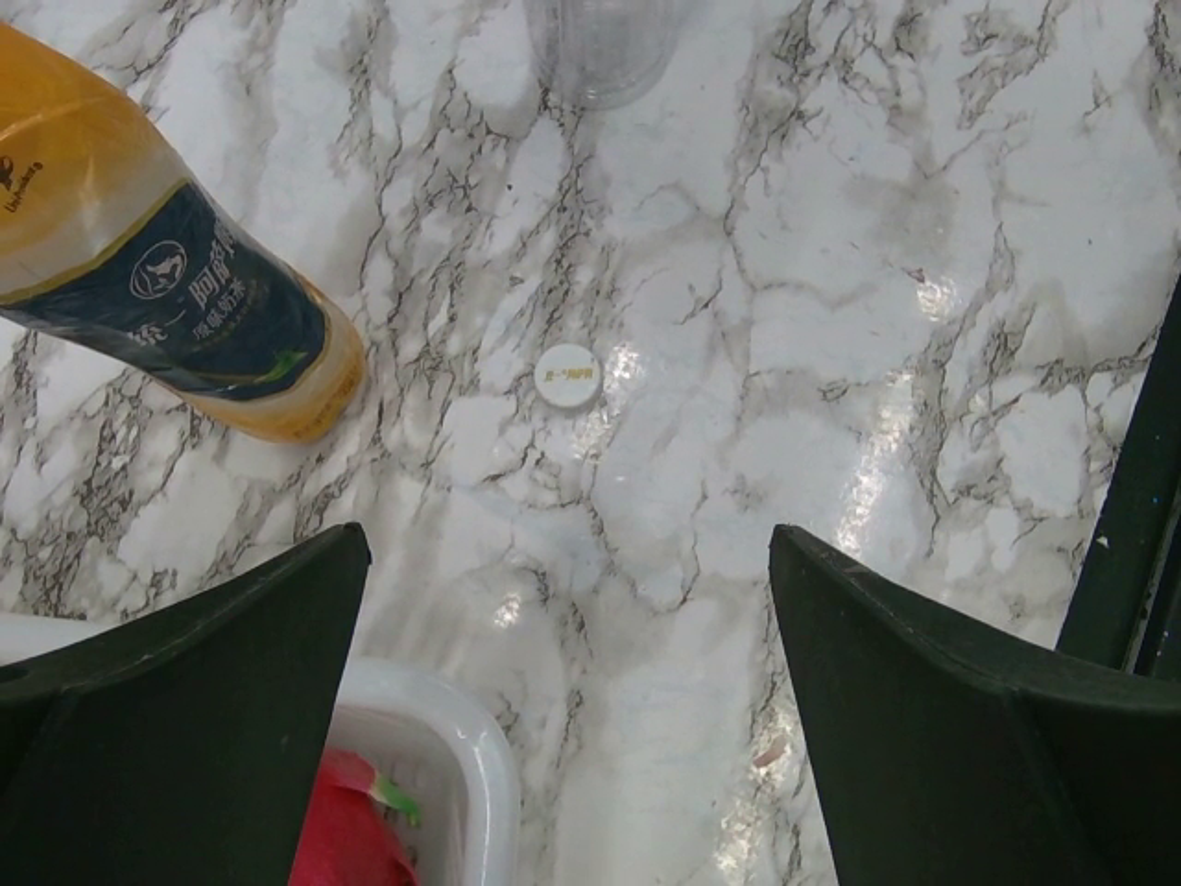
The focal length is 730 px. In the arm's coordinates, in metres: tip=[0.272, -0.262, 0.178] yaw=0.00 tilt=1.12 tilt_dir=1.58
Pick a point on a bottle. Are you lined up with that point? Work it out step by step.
Bottle: at (124, 266)
Spot straight below the gripper: (593, 588)
Error right in the picture ≈ -0.108 m
Error up in the picture ≈ 0.069 m
Picture right, in the arm's axes = (cos(yaw), sin(yaw)) = (cos(0.00), sin(0.00)) = (1.000, 0.000)
Picture up, in the arm's axes = (-sin(yaw), cos(yaw)) = (0.000, 1.000)
Move = error right × picture right + error up × picture up = -0.108 × (1.000, 0.000) + 0.069 × (0.000, 1.000) = (-0.108, 0.069) m
Goal = tip + move = (0.272, -0.262) + (-0.108, 0.069) = (0.164, -0.193) m
Distance to move = √((-0.108)² + 0.069²) = 0.128 m
Lined up (within 0.02 m)? 0.128 ≥ 0.02, so no
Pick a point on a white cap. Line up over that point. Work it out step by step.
White cap: at (567, 373)
Spot straight below the gripper: (593, 588)
Error right in the picture ≈ -0.010 m
Error up in the picture ≈ 0.090 m
Picture right, in the arm's axes = (cos(yaw), sin(yaw)) = (cos(0.00), sin(0.00)) = (1.000, 0.000)
Picture up, in the arm's axes = (-sin(yaw), cos(yaw)) = (0.000, 1.000)
Move = error right × picture right + error up × picture up = -0.010 × (1.000, 0.000) + 0.090 × (0.000, 1.000) = (-0.010, 0.090) m
Goal = tip + move = (0.272, -0.262) + (-0.010, 0.090) = (0.262, -0.172) m
Distance to move = √((-0.010)² + 0.090²) = 0.091 m
Lined up before the move (within 0.02 m)? 0.091 ≥ 0.02, so no
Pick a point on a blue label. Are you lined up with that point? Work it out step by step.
Blue label: at (194, 305)
Spot straight below the gripper: (593, 588)
Error right in the picture ≈ -0.110 m
Error up in the picture ≈ 0.074 m
Picture right, in the arm's axes = (cos(yaw), sin(yaw)) = (cos(0.00), sin(0.00)) = (1.000, 0.000)
Picture up, in the arm's axes = (-sin(yaw), cos(yaw)) = (0.000, 1.000)
Move = error right × picture right + error up × picture up = -0.110 × (1.000, 0.000) + 0.074 × (0.000, 1.000) = (-0.110, 0.074) m
Goal = tip + move = (0.272, -0.262) + (-0.110, 0.074) = (0.162, -0.188) m
Distance to move = √((-0.110)² + 0.074²) = 0.133 m
Lined up (within 0.02 m)? 0.133 ≥ 0.02, so no
